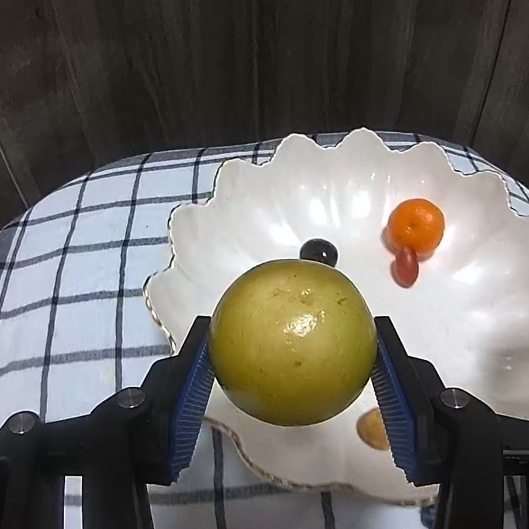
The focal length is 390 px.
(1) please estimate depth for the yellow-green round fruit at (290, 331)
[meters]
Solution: 0.087 m
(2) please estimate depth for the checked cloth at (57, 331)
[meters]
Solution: 0.249 m
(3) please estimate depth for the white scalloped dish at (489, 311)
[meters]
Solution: 0.262 m
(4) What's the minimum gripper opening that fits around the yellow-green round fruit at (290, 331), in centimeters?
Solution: 4.2 cm
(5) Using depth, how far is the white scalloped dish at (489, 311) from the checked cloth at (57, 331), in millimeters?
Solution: 331 mm
